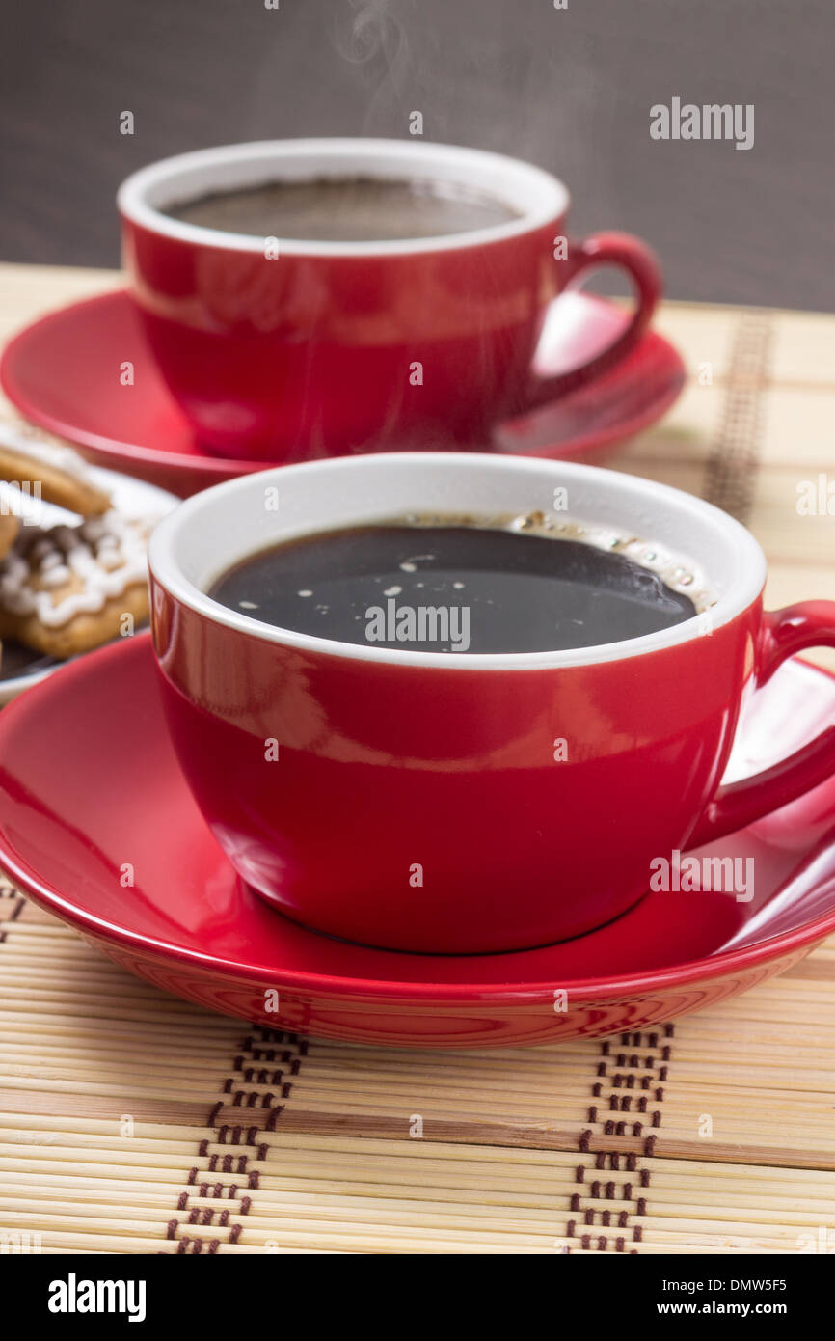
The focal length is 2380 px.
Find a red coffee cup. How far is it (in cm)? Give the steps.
Location: (360, 303)
Edges: (138, 303), (653, 303)
Size in the image = 653 − 138 = 515 px
Physical size ≈ 10.3 cm
Depth = focal length × physical size / size in the image = 2380 × 10.3 / 515 = 47.6 cm
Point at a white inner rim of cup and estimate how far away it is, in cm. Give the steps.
Location: (444, 490)
Edges: (154, 533), (760, 549)
Size in the image = √((760 − 154)² + (549 − 533)²) = 606 px
Physical size ≈ 9.3 cm
Depth = focal length × physical size / size in the image = 2380 × 9.3 / 606 = 36.5 cm
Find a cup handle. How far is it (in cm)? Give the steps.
Location: (636, 325)
Edges: (535, 408), (636, 237)
Size in the image = √((636 − 535)² + (408 − 237)²) = 199 px
Physical size ≈ 4.3 cm
Depth = focal length × physical size / size in the image = 2380 × 4.3 / 199 = 51.4 cm
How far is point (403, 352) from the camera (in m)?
0.468
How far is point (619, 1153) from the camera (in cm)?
31.2
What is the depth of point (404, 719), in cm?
31.5
